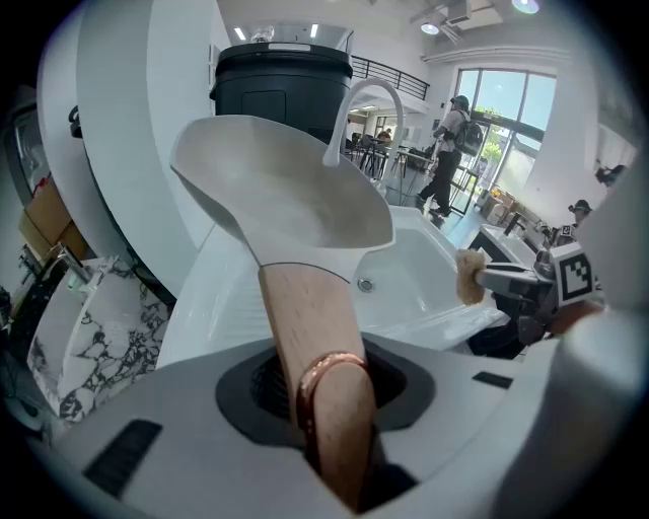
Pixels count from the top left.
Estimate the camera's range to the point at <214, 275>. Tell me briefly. The camera sees the point at <214, 275> at a depth of 26.9 centimetres.
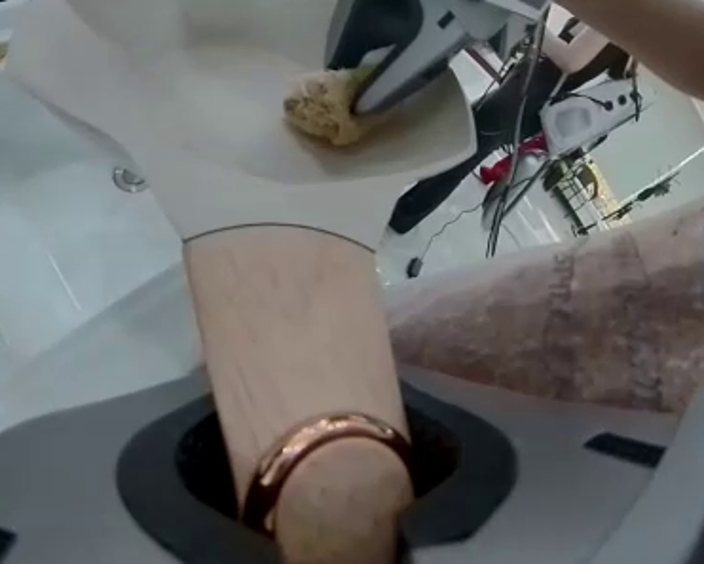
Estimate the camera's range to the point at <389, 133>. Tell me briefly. The camera sees the point at <389, 133> at a depth of 21.1 centimetres.
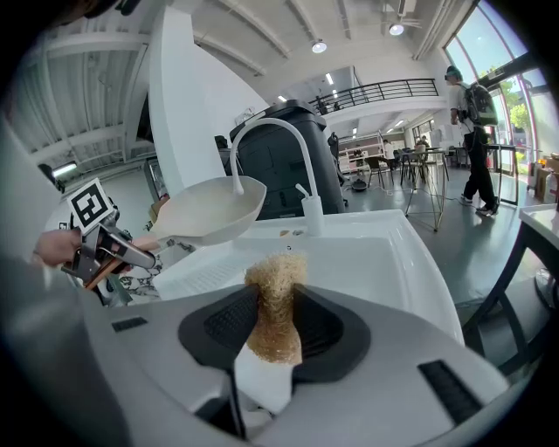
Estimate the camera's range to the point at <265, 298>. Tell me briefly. The camera sees the point at <265, 298> at a depth of 10.2 centimetres.
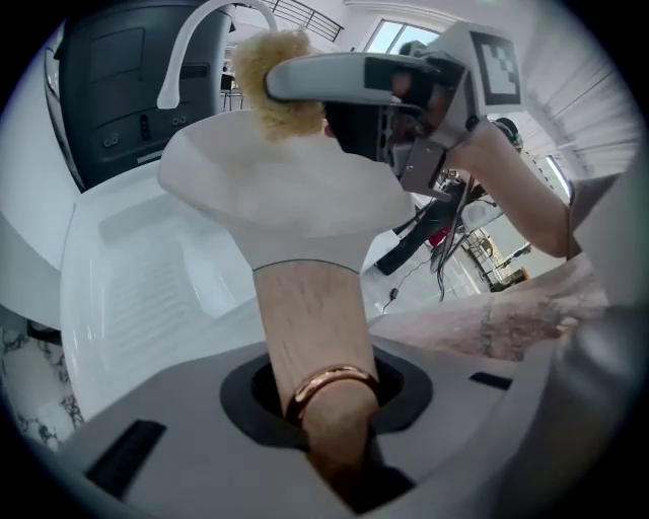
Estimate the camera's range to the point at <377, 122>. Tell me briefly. The camera sees the point at <377, 122> at a depth of 8.7 centimetres.
